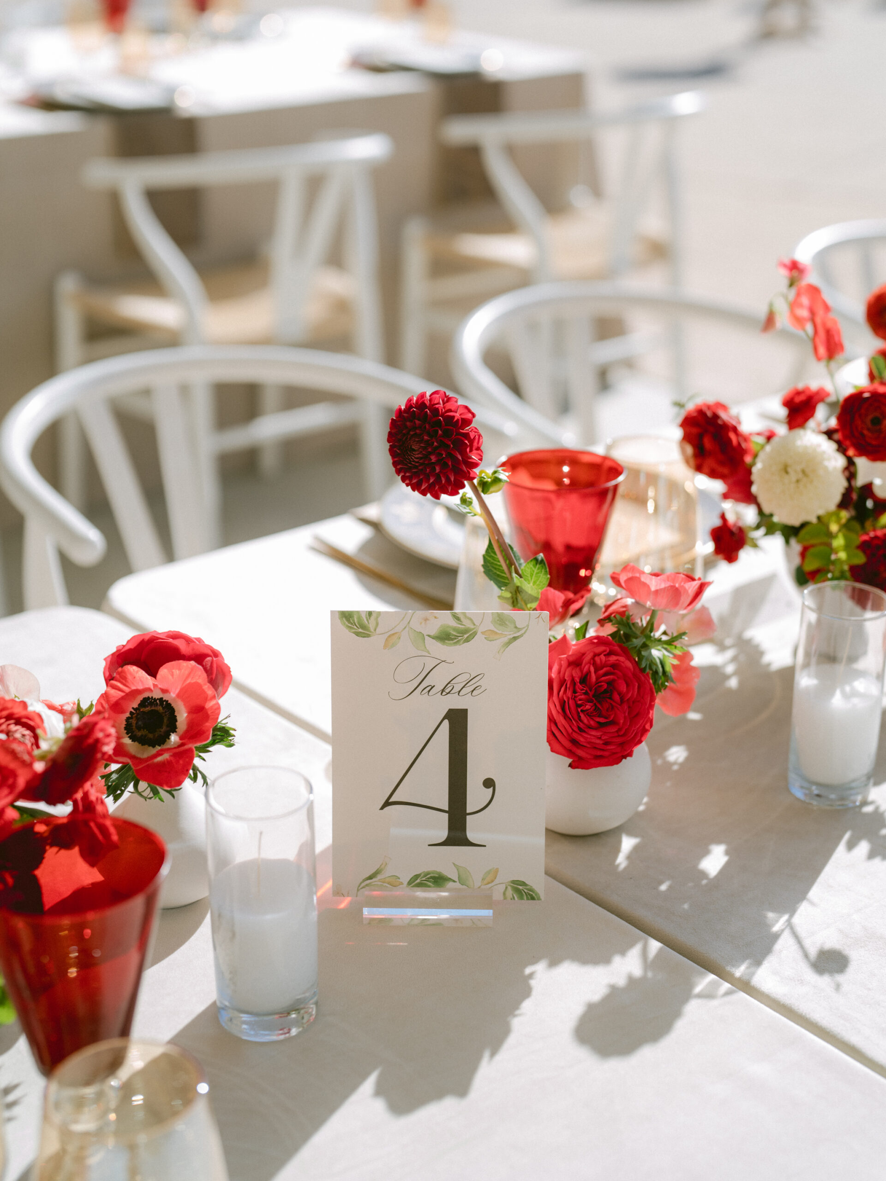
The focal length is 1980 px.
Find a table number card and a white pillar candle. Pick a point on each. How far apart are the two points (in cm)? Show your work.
Table number card: pixel (439, 753), depth ≈ 120.9 cm
White pillar candle: pixel (264, 934), depth ≈ 108.6 cm
Gap across the image ≈ 13.1 cm
Depth gap = 120.9 - 108.6 = 12.3 cm
Straight-line distance = sqrt(gap across the image^2 + depth gap^2) = sqrt(13.1^2 + 12.3^2) = 18.0 cm
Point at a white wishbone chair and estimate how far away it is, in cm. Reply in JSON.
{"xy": [240, 288], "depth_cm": 354.6}
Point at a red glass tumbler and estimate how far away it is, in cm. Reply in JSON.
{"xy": [561, 509], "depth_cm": 134.0}
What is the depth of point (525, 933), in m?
1.202
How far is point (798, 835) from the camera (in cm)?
130.3
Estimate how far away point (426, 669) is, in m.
1.194
